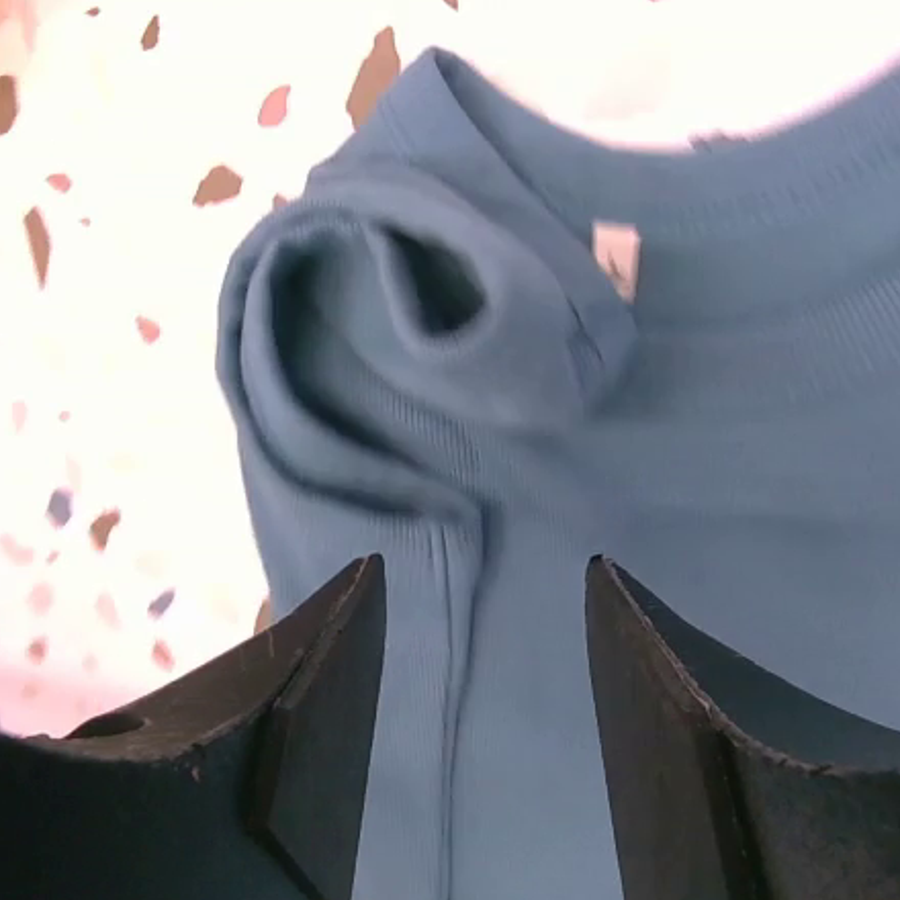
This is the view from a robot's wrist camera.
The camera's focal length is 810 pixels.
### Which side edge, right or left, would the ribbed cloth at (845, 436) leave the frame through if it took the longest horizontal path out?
left

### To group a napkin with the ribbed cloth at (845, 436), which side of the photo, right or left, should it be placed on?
right

